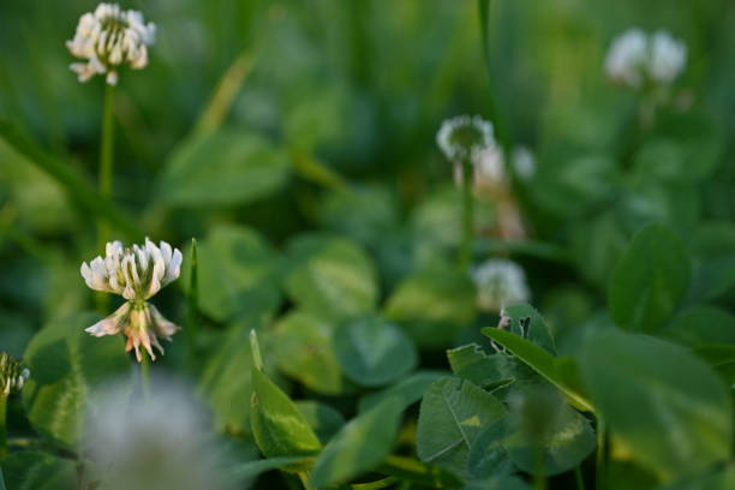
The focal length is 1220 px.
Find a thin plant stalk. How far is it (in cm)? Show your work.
Position in the image: (106, 174)
Edge pixels: (101, 309), (111, 85)
Size in pixels = √((111 − 101)² + (309 − 85)²) = 224 px
Actual size ≈ 4.6 cm
Distance = focal length × actual size ÷ size in pixels = 1220 × 4.6 ÷ 224 = 25.1 cm
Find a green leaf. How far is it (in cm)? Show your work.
Position in the image: (659, 401)
Edge pixels: (589, 338), (723, 460)
Size in pixels = √((723 − 589)² + (460 − 338)²) = 181 px
Actual size ≈ 2.6 cm
Distance = focal length × actual size ÷ size in pixels = 1220 × 2.6 ÷ 181 = 17.5 cm
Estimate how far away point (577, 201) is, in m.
0.294
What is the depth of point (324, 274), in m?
0.266
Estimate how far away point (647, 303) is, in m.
0.230
